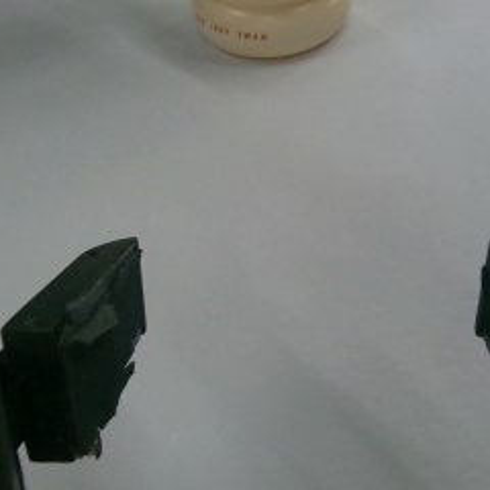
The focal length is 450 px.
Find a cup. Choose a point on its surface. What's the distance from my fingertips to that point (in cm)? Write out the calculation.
Where the fingertips would meet: at (303, 270), depth ≈ 11.2 cm
Cup: at (270, 25), depth ≈ 25.0 cm
Forward = object depth - fingertip depth = 25.0 - 11.2 = 13.8 cm
Right of the fingertips ≈ -0.8 cm
Down from the fingertips ≈ -13.0 cm
Straight-line distance = sqrt(forward^2 + right^2 + down^2) = sqrt(13.8^2 + (-0.8)^2 + (-13.0)^2) = 19.0 cm
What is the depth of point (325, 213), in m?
0.202
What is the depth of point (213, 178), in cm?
22.0
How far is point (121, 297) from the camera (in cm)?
8.7
